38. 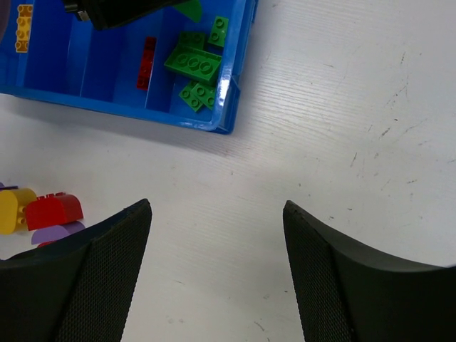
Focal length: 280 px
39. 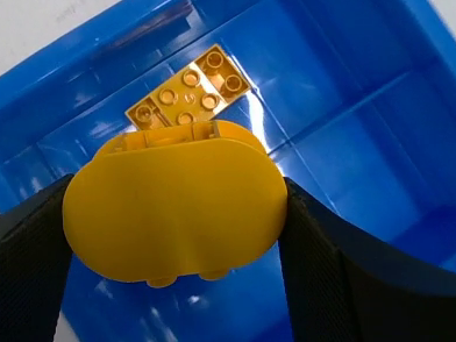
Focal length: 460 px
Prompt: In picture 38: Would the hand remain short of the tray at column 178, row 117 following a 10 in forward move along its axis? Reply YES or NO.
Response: NO

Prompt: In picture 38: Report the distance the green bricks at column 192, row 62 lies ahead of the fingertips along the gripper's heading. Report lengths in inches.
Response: The remaining forward travel before the fingers are even with the green bricks at column 192, row 62 is 8.3 in.

